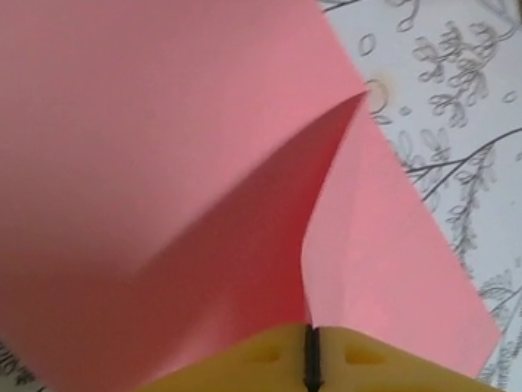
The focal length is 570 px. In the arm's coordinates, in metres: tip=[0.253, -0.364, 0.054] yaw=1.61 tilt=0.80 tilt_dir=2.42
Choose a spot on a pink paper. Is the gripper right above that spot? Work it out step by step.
Pink paper: pixel (93, 84)
Spot straight below the gripper: (216, 318)
Error right in the picture ≈ -0.027 m
Error up in the picture ≈ 0.049 m
Picture right, in the arm's axes = (cos(yaw), sin(yaw)) = (cos(1.61), sin(1.61)) = (-0.039, 0.999)
Picture up, in the arm's axes = (-sin(yaw), cos(yaw)) = (-0.999, -0.039)
Move = error right × picture right + error up × picture up = -0.027 × (-0.039, 0.999) + 0.049 × (-0.999, -0.039) = (-0.048, -0.029) m
Goal = tip + move = (0.253, -0.364) + (-0.048, -0.029) = (0.205, -0.393) m
Distance to move = √((-0.048)² + (-0.029)²) = 0.056 m
Lined up (within 0.02 m)? 0.056 ≥ 0.02, so no
